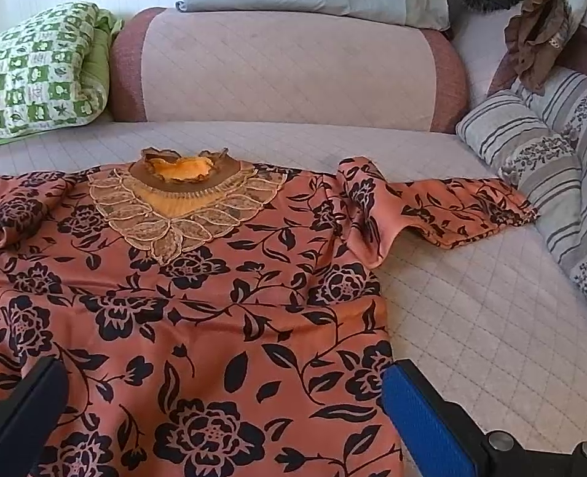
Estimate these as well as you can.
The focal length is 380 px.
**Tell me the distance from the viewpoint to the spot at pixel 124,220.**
43.2cm

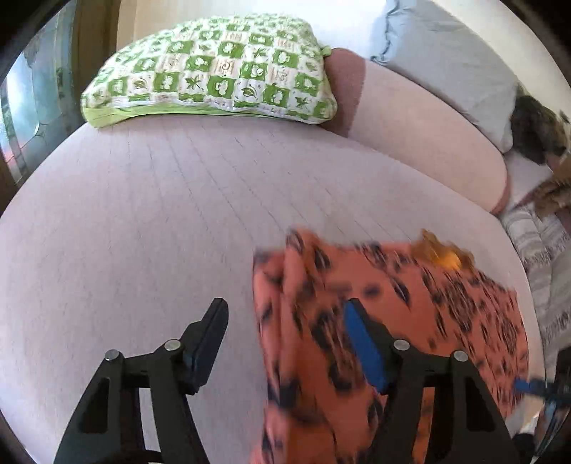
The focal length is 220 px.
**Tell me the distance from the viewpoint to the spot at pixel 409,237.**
32.3cm

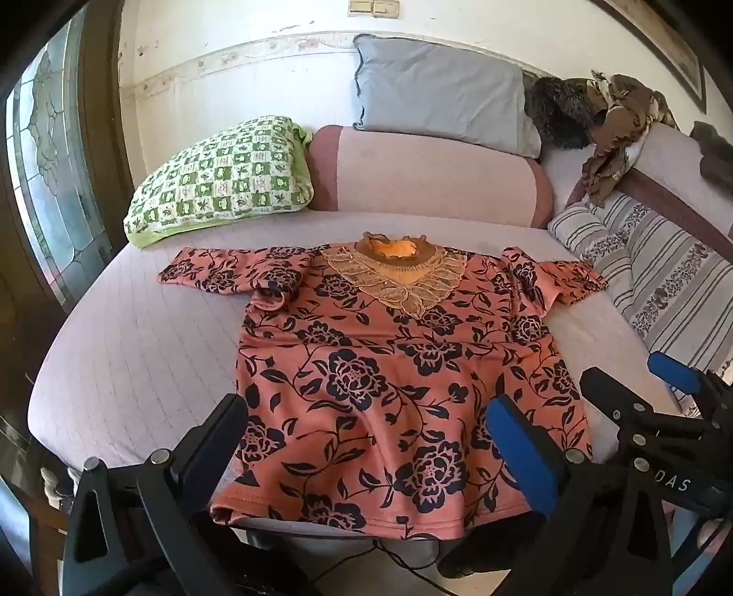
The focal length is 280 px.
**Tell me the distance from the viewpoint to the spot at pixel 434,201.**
74.0cm

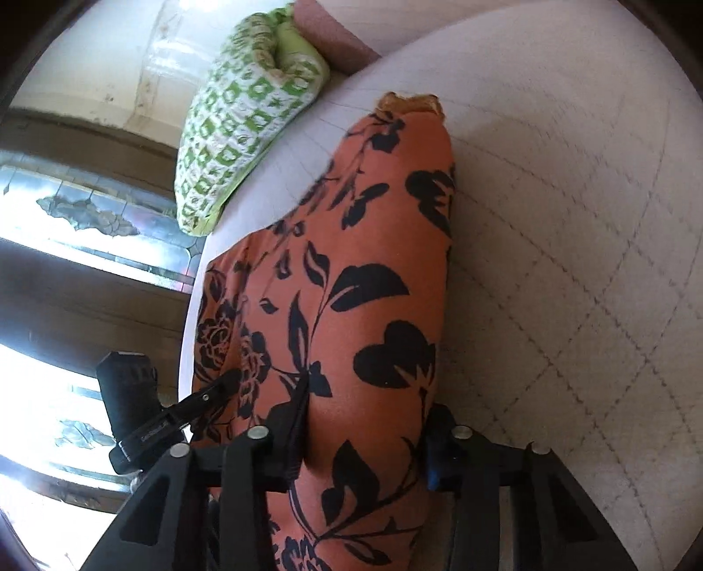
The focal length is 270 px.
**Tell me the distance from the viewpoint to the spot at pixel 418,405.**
8.0cm

